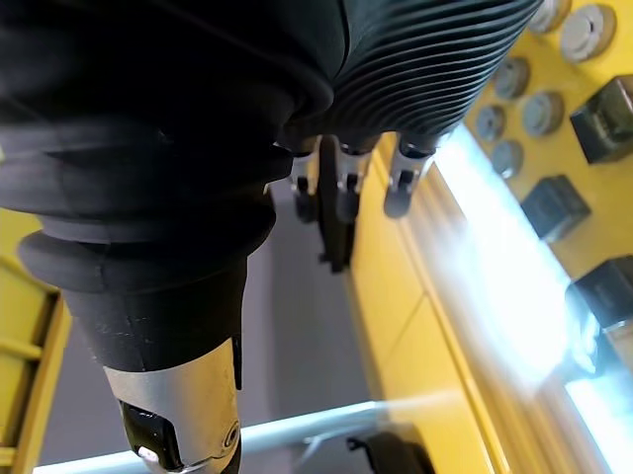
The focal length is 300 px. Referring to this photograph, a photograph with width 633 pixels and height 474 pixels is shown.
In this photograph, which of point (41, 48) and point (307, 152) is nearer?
point (41, 48)

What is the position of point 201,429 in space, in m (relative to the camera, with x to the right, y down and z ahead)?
(-0.031, 0.052, 0.086)

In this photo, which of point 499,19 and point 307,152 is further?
point 307,152

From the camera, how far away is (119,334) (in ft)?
0.222

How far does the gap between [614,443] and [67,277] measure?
0.386m

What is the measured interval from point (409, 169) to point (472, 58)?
2.82 inches

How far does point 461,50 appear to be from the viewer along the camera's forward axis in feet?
0.238

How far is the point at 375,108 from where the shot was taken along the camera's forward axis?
0.089 meters

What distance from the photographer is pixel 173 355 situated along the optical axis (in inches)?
2.94

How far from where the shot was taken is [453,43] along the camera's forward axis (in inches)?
2.77

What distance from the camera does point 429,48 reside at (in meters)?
0.070

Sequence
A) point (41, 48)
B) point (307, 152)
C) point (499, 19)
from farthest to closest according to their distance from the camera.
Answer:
point (307, 152)
point (499, 19)
point (41, 48)

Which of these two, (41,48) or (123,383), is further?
(123,383)

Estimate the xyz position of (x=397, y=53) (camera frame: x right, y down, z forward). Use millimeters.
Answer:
(20, -46, 70)

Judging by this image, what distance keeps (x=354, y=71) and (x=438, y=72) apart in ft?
0.075

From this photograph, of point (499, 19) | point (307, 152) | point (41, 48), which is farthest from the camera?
point (307, 152)

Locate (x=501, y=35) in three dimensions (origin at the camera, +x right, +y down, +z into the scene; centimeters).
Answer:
(4.5, -5.1, 7.0)

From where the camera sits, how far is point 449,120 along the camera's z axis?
0.099m

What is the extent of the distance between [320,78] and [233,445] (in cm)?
11.1

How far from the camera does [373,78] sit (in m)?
0.077

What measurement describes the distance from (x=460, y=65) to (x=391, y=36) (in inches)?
0.94

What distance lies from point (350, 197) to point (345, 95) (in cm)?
9.6

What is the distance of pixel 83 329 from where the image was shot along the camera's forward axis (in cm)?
6.9
